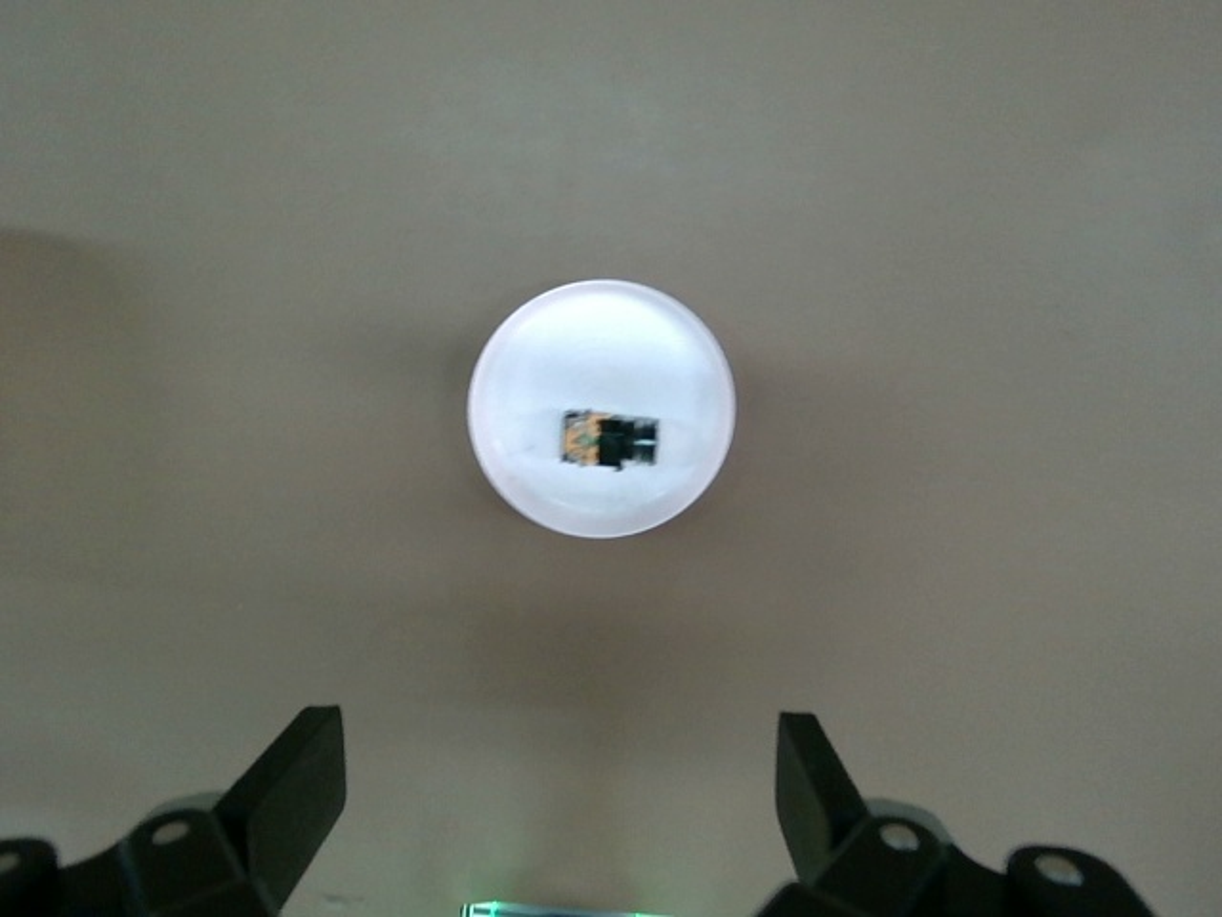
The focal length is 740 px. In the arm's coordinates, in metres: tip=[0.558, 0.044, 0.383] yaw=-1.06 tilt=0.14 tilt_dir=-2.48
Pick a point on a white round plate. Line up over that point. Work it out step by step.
White round plate: pixel (617, 348)
Going straight down, the gripper lands at: (583, 411)
Error right in the image ~ 0.025 m
Error up in the image ~ 0.043 m
Image right, in the arm's axes = (cos(yaw), sin(yaw)) = (cos(-1.06), sin(-1.06)) = (0.489, -0.872)
Image up, in the arm's axes = (-sin(yaw), cos(yaw)) = (0.872, 0.489)
Move = error right * image right + error up * image up = 0.025 * (0.489, -0.872) + 0.043 * (0.872, 0.489) = (0.050, -0.001) m
New position = tip + move = (0.558, 0.044) + (0.050, -0.001) = (0.608, 0.043) m
Distance to move = sqrt(0.050**2 + (-0.001)**2) = 0.050 m
Lined up before moving (within 0.02 m)? 0.050 >= 0.02, so no
